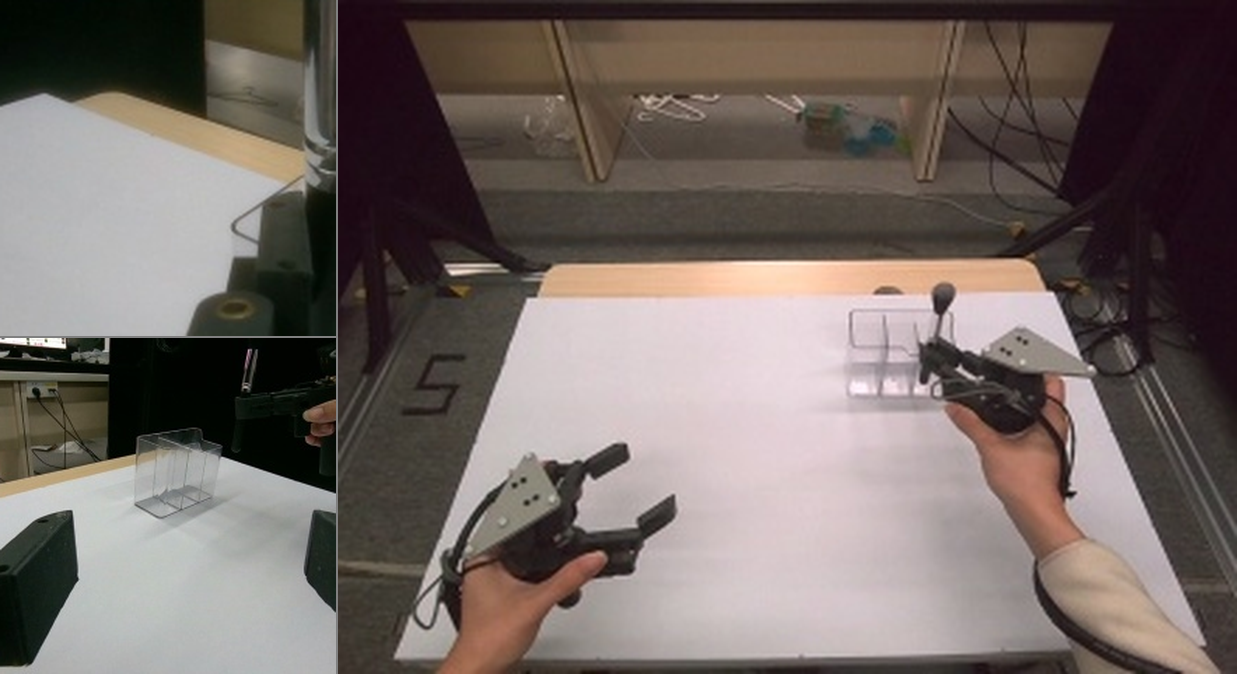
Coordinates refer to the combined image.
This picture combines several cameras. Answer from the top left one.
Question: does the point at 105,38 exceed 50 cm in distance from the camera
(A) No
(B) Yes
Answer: (B) Yes

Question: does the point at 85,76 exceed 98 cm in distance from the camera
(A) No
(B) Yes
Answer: (B) Yes

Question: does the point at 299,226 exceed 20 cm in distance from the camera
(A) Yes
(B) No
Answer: (B) No

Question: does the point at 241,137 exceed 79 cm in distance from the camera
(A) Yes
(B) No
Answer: (B) No

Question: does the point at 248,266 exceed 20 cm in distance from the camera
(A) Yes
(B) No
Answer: (B) No

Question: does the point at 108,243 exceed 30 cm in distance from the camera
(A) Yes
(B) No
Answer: (A) Yes

